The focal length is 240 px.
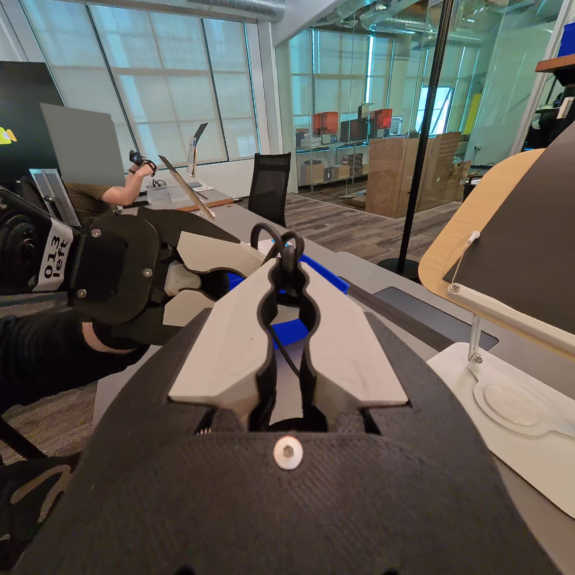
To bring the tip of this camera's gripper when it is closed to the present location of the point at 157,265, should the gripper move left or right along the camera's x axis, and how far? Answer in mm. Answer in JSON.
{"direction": "left", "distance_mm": 87}

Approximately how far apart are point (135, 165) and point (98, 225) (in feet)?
6.84

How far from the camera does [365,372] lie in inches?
2.79

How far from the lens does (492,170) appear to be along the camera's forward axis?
0.36 metres

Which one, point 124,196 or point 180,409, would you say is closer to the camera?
point 180,409

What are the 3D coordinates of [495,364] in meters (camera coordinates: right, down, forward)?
(0.355, 0.132, 0.412)

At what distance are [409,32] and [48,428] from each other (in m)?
6.25

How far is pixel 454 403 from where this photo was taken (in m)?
0.06

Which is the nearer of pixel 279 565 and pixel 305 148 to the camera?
pixel 279 565

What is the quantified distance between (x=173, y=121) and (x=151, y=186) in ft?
8.62

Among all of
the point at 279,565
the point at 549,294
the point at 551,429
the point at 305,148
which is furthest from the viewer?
the point at 305,148

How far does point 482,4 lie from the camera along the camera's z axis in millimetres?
2729

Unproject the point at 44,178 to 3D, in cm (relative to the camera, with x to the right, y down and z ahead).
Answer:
(-134.5, -60.5, 133.6)

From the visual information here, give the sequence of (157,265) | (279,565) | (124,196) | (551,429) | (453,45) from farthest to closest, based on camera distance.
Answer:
(453,45) → (124,196) → (551,429) → (157,265) → (279,565)

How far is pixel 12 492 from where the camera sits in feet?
1.02

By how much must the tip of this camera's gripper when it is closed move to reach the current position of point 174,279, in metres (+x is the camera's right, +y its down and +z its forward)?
(-0.082, 0.009, 0.021)

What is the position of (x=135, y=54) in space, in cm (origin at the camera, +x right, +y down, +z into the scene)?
(-227.5, -348.8, 360.4)

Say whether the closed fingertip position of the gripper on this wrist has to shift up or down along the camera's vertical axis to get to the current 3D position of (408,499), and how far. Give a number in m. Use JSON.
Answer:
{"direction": "down", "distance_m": 0.053}

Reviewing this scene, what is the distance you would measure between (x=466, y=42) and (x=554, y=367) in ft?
14.76

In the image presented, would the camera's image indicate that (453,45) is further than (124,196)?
Yes

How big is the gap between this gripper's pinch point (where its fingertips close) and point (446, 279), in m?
0.29

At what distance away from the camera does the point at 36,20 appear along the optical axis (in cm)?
307.5

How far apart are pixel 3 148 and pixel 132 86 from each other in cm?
224.8

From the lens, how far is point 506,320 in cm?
27.3

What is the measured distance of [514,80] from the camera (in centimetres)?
285.2

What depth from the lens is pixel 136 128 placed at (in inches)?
156.57

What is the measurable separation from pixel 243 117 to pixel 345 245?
371.5 centimetres
